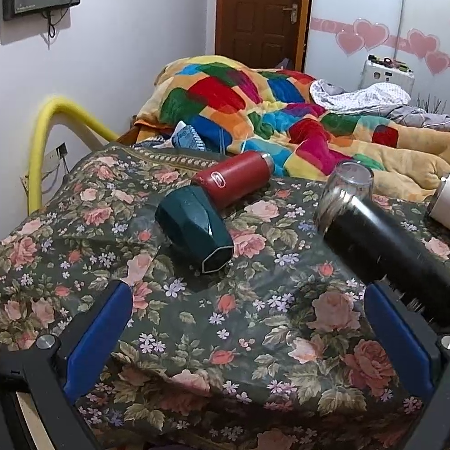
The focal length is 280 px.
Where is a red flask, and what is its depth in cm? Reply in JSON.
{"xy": [234, 180], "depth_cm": 37.5}
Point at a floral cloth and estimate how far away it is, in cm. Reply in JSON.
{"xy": [247, 343], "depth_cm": 25.0}
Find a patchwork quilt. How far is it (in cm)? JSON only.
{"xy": [270, 107], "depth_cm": 94.0}
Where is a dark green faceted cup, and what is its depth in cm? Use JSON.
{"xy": [197, 229], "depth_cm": 28.9}
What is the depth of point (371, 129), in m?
0.792
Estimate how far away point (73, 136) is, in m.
1.212
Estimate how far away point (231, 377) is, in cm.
22.1
